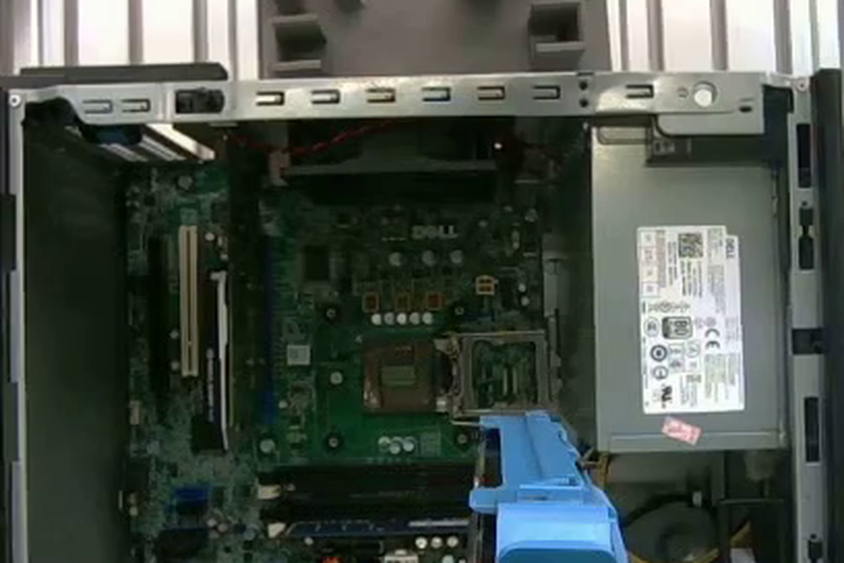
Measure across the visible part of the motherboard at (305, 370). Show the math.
Actual size ≈ 24.2 cm
Endpoints: (131, 370), (551, 370)
Size in pixels = 551 - 131 = 420 px
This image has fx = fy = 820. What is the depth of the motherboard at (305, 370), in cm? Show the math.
Distance = focal length * actual size / size in pixels = 820 * 24.2 / 420 = 47.2 cm
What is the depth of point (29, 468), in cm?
35.1
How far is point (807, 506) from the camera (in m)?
0.33
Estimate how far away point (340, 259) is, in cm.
47.9
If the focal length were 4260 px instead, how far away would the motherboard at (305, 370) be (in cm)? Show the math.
Distance = focal length * actual size / size in pixels = 4260 * 24.2 / 420 = 245.5 cm
